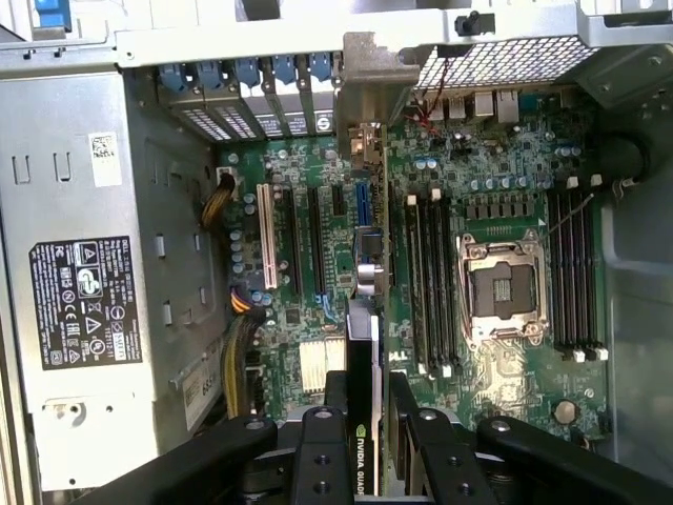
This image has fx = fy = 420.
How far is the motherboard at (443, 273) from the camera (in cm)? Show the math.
Physical size ≈ 32.0 cm
Edges: (229, 283), (602, 266)
Size in pixels = √((602 - 229)² + (283 - 266)²) = 373 px
Depth = focal length · physical size / size in pixels = 420 · 32.0 / 373 = 36.0 cm
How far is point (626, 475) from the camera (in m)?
0.087
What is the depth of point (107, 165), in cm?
20.2
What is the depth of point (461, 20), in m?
0.197
